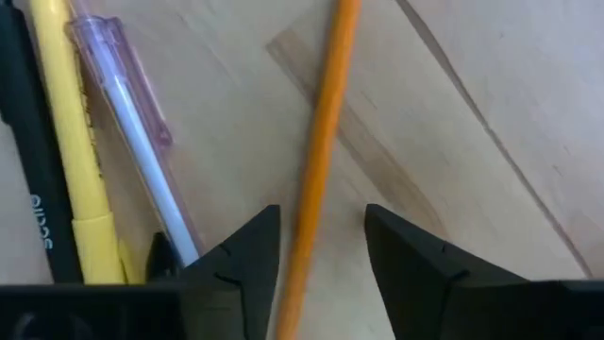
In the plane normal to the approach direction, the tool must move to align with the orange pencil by 1.5cm to the left and 3.6cm down.
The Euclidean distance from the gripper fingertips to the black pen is 10.5cm.
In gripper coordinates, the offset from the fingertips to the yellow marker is 7.9cm to the left, 0.7cm up and 0.8cm back.
